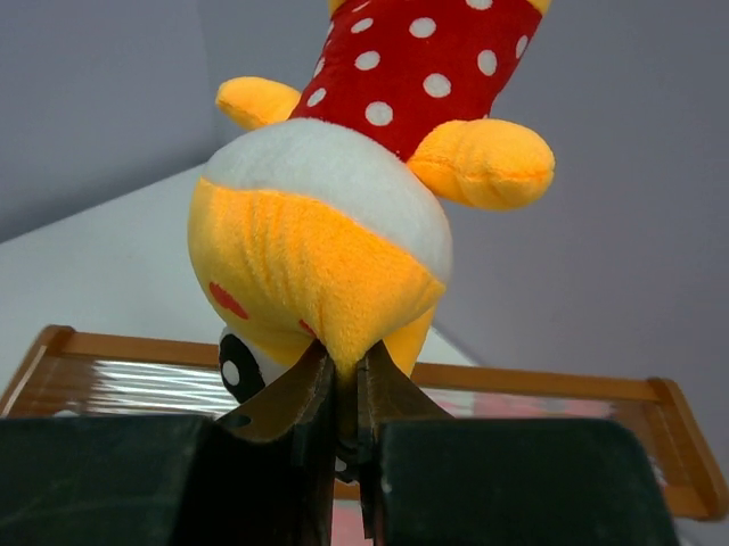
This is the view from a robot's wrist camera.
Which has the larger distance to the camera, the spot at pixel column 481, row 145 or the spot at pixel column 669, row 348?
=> spot at pixel column 669, row 348
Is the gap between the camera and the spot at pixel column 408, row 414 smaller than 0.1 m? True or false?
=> true
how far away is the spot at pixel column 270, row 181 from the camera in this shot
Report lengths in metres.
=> 0.123
